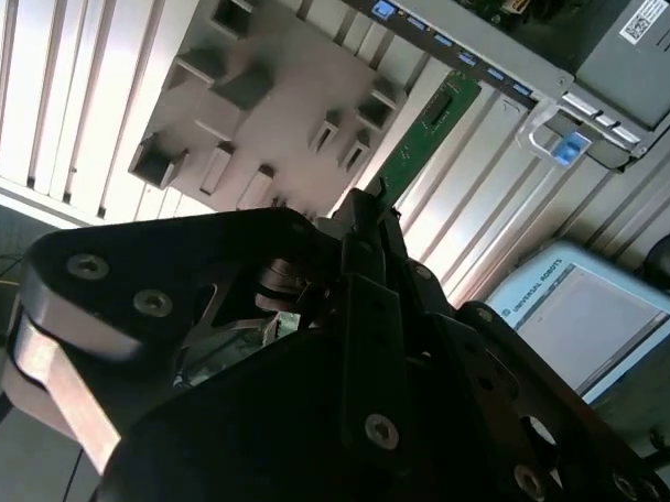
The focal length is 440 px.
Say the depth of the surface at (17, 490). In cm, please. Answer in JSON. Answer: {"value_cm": 131.8}
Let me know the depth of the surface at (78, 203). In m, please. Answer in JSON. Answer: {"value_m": 0.494}
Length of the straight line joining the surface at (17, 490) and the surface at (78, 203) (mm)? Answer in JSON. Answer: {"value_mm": 1308}
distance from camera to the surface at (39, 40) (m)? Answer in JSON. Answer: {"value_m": 0.406}
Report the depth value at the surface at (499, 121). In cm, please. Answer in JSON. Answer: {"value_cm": 43.2}
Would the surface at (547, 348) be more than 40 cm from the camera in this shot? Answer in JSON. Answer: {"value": true}
